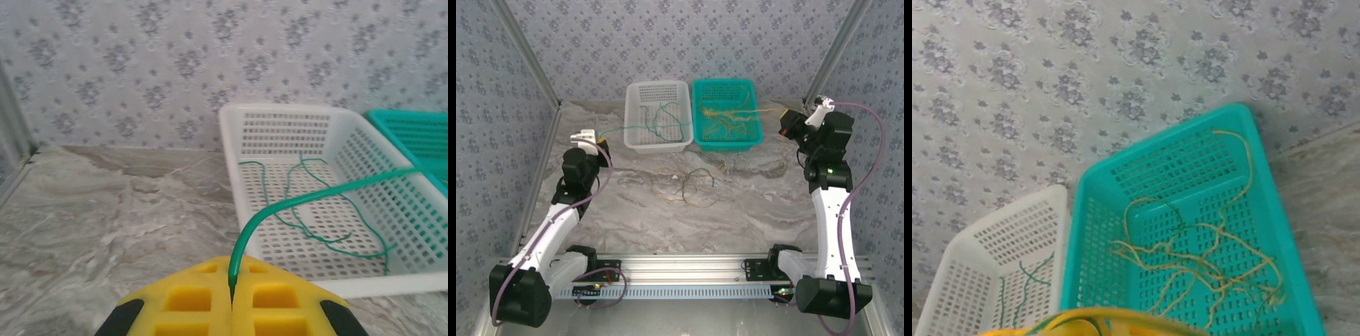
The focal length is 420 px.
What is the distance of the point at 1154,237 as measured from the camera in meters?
0.605

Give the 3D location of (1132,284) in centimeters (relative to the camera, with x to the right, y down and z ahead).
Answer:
(-0.6, 16.0, 56.5)

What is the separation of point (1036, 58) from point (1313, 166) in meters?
0.383

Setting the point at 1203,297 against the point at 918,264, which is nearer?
the point at 1203,297

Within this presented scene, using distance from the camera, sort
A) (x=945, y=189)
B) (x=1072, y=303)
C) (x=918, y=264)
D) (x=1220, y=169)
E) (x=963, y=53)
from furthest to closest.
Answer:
(x=918, y=264) > (x=945, y=189) > (x=1220, y=169) > (x=963, y=53) > (x=1072, y=303)

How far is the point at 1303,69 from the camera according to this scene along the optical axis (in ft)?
1.748

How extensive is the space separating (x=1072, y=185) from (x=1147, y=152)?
0.481 ft

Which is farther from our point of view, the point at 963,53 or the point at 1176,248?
the point at 1176,248

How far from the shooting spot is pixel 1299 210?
52.2cm

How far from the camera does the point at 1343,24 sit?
19.46 inches

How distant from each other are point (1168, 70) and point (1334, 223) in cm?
26.6

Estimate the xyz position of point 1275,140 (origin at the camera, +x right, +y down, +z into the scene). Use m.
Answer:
(0.197, -0.039, 0.607)

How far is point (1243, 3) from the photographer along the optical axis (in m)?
0.476

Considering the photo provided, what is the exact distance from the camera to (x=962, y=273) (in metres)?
0.680

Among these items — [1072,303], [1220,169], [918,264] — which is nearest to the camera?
[1072,303]

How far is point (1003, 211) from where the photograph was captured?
0.676 metres

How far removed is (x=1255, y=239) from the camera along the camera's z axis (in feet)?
1.705

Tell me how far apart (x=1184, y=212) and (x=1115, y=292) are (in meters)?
0.154

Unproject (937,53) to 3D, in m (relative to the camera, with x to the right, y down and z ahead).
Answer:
(-0.251, -0.146, 0.508)

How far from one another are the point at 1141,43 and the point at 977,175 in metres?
0.341

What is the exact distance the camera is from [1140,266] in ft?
1.802

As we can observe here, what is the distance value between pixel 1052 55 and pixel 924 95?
194mm

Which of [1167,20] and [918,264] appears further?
[918,264]
